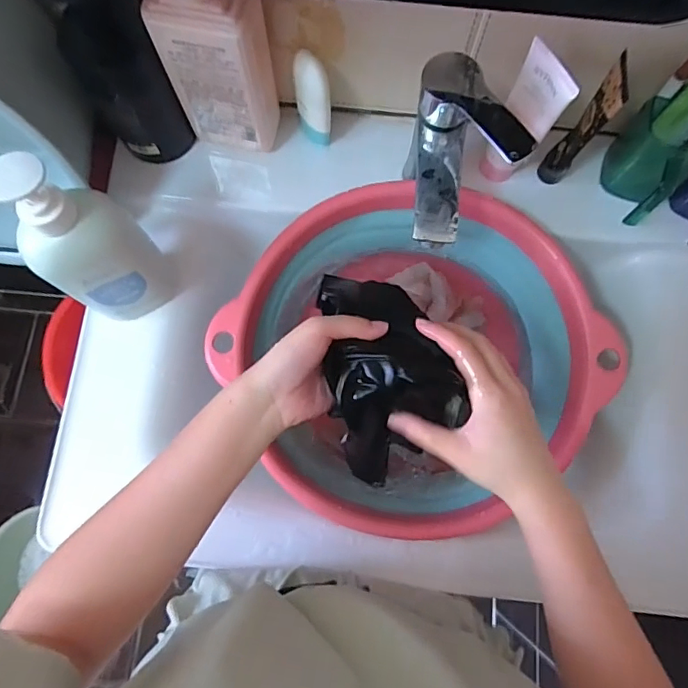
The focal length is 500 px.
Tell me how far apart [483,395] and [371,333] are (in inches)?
3.60

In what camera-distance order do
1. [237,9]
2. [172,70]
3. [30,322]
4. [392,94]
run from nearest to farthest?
[237,9] → [172,70] → [392,94] → [30,322]

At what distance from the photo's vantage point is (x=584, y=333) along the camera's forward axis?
0.49 m

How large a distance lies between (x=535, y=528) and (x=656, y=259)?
38.5 cm

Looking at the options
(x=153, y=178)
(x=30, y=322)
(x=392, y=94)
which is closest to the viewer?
(x=392, y=94)

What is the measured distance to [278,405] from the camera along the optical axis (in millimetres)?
351

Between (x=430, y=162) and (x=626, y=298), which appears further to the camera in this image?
(x=626, y=298)

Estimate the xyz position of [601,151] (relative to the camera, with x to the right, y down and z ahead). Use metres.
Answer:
(0.292, -0.218, 0.563)

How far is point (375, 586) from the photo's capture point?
0.43 meters

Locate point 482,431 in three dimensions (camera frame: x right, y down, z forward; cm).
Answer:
(10.0, 6.3, 35.7)

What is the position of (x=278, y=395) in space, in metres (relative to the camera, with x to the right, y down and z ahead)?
(-0.046, 0.036, 0.349)

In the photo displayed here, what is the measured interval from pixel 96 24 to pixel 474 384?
42.5cm

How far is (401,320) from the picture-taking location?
40.3 centimetres

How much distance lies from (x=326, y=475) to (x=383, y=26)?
0.44 meters

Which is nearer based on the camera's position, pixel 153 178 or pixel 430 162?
pixel 430 162

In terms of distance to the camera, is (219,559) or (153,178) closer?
(219,559)

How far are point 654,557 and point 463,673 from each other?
303 millimetres

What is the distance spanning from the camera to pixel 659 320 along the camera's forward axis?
54.6 cm

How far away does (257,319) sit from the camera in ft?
1.73

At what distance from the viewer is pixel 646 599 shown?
468mm

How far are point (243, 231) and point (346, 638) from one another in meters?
0.46

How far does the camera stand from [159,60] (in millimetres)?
443

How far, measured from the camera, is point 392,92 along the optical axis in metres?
0.51
